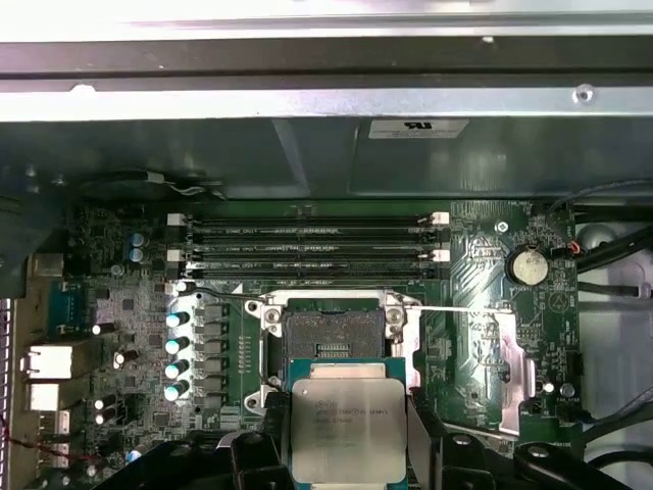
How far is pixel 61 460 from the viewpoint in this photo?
22.0 centimetres

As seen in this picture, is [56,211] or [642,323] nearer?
[56,211]

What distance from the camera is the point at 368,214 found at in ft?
0.78

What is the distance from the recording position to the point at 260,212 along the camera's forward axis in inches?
9.48

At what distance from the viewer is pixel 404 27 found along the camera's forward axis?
3.68 inches

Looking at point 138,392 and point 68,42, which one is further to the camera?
point 138,392

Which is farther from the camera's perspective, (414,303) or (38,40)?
(414,303)

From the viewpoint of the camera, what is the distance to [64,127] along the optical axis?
0.324ft

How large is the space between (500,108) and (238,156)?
103 millimetres

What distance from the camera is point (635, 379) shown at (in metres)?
0.24

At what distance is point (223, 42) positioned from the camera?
0.303ft

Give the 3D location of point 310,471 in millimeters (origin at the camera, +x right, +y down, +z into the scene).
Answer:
(-5, 82, 148)

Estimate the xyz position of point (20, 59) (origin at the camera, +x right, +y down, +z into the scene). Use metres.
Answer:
(-0.071, -0.044, 0.093)

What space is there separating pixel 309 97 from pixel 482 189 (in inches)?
6.10

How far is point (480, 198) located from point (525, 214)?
1.12 inches

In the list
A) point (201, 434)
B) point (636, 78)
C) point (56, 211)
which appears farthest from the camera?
point (201, 434)

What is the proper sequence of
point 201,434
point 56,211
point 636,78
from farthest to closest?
point 201,434, point 56,211, point 636,78

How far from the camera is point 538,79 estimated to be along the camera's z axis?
9.0 centimetres

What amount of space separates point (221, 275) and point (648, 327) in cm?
26.2

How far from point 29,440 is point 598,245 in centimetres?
34.5

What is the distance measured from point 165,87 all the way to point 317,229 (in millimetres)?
151

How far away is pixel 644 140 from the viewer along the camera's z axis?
0.14m

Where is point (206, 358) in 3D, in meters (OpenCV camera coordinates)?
(-0.068, 0.063, 0.234)
